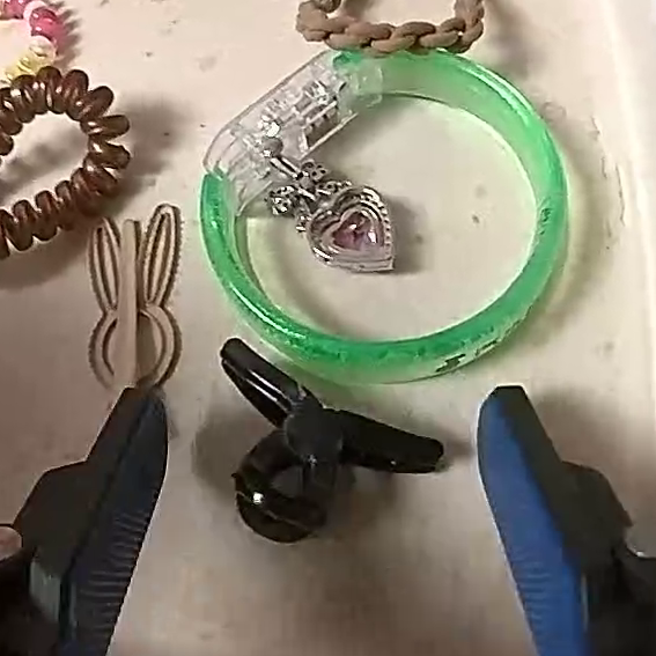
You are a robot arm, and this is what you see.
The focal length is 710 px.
From the image, the width of the heart charm located at <353, 233> is estimated at 1.8 centimeters.
In the depth comparison of the heart charm located at <353, 233> and the jewelry tray located at <380, 640>, the closer one is the jewelry tray.
The distance from the camera to the black hair clip located at <289, 473> is 11.9 centimeters.
